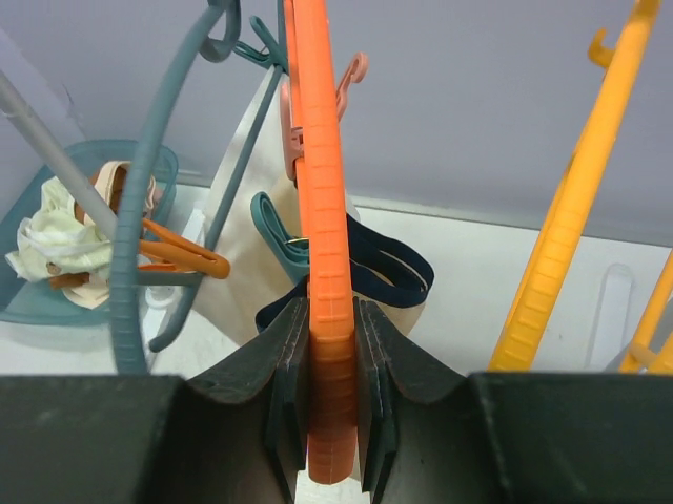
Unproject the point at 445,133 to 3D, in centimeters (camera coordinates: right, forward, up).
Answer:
(15.5, 57.9, 16.4)

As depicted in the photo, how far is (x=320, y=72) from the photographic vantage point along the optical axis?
120 mm

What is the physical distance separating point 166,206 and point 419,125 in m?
0.43

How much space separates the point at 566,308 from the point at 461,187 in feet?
0.76

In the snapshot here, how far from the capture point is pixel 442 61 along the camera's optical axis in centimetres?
49.4

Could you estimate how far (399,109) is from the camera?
567 mm

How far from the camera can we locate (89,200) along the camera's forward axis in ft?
1.49

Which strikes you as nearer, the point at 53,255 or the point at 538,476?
the point at 538,476

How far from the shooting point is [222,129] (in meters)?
0.69

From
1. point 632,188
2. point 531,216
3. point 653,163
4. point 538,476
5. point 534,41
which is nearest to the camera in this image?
point 538,476

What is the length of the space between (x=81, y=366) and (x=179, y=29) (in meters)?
0.50

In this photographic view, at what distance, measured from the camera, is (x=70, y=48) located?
635 mm

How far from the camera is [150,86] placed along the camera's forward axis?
661 millimetres

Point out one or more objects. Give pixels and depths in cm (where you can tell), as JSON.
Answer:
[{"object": "orange bar", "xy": [328, 264], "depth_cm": 11.4}, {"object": "cream fabric", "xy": [237, 305]}]

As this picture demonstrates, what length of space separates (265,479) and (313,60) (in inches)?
4.25

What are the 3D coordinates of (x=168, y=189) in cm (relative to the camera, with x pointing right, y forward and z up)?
(-27.7, 68.9, 10.2)

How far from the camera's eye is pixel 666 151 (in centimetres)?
51.5

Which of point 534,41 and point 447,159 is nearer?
point 534,41
